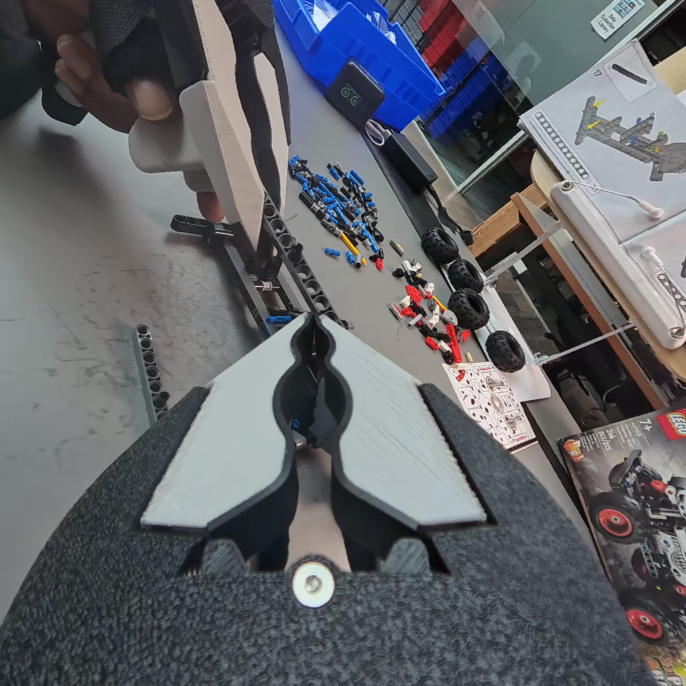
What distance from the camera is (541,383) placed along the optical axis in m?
0.55

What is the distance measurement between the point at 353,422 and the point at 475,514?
0.03 m

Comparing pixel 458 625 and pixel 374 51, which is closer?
pixel 458 625

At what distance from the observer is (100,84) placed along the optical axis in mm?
167

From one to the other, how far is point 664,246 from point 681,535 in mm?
287

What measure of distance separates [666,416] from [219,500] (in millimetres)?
511

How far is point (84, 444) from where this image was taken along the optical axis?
14.3cm

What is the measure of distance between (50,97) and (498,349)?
465mm

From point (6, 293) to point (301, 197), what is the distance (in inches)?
10.52

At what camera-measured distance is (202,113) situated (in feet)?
0.45

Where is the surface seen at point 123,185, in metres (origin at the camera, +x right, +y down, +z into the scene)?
(-0.143, -0.101, 0.225)

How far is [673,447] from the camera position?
15.64 inches

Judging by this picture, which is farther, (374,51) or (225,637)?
(374,51)

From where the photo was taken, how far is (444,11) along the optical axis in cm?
425.2

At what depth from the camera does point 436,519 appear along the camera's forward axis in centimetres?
6.5

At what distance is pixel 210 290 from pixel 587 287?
6.004 feet

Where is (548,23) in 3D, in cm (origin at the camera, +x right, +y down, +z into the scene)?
(184.5, -290.6, 353.3)

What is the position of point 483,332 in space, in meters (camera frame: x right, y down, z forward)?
(0.184, -0.012, 0.498)

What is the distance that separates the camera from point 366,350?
0.367ft

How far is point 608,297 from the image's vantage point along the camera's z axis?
6.881 feet
